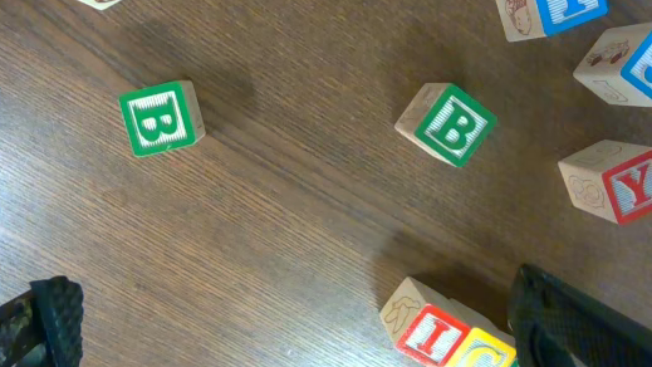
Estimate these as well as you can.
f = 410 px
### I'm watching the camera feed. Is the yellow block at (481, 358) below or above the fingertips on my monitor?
below

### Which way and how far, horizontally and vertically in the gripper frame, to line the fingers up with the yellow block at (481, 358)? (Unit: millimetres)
right by 106 millimeters / down by 119 millimeters

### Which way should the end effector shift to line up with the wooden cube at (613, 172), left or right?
right

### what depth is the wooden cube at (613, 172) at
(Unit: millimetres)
about 199 millimeters

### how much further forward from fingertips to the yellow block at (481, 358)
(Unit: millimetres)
about 73 millimeters

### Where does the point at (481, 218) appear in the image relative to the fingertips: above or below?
above

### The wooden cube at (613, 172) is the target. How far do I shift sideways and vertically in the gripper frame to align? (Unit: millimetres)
right by 164 millimeters / down by 24 millimeters

